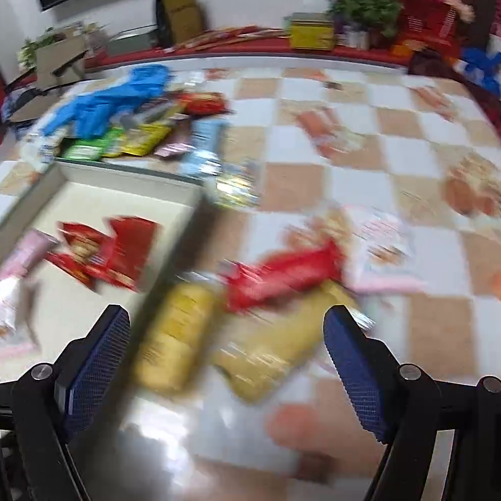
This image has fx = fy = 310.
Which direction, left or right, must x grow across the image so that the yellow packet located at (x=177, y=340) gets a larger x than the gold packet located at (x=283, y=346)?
left

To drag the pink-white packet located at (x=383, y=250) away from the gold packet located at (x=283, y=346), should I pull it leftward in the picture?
no

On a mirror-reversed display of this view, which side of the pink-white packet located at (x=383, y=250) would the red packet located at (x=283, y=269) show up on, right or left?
right

